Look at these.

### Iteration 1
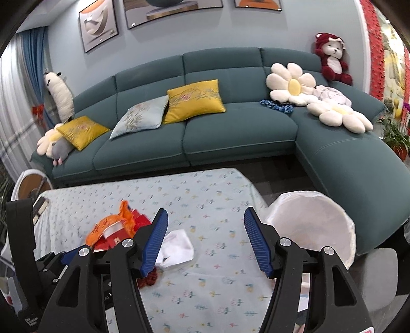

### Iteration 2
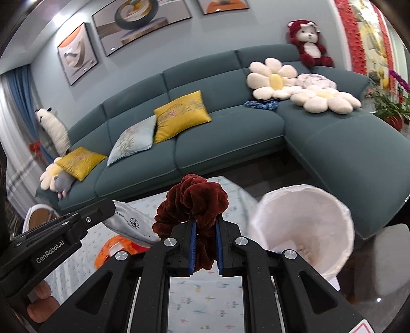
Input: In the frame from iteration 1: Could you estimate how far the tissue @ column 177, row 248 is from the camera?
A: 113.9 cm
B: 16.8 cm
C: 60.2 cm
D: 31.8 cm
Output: D
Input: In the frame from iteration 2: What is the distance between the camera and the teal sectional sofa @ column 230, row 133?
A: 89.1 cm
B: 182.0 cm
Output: A

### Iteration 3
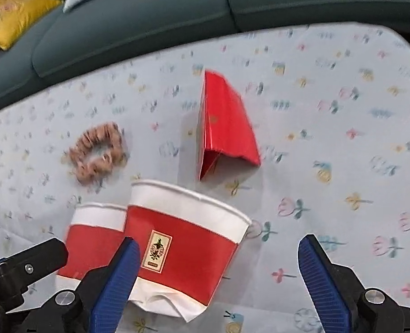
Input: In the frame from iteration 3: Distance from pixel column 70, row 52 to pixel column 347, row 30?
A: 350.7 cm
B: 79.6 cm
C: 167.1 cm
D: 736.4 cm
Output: B
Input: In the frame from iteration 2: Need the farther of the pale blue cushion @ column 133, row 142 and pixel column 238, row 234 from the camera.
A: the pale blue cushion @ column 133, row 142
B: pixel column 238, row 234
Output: A

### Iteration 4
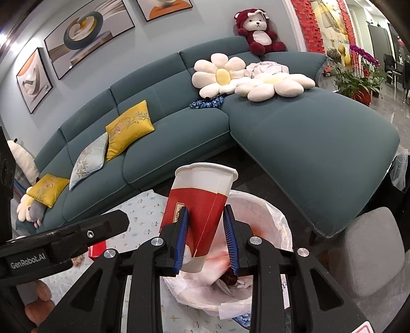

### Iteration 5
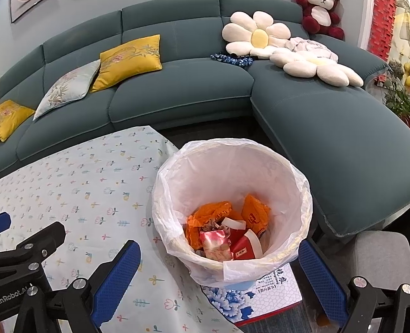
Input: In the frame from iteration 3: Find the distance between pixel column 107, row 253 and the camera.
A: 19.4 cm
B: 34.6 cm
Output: A
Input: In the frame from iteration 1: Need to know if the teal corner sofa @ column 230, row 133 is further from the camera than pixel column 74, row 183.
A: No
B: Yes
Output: A
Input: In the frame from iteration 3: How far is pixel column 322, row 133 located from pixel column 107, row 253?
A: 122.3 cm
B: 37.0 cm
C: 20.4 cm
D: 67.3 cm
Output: C
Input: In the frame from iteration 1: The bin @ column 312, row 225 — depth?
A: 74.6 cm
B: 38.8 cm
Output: B
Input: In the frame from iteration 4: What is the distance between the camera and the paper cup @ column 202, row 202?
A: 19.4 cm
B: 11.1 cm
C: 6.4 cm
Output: B
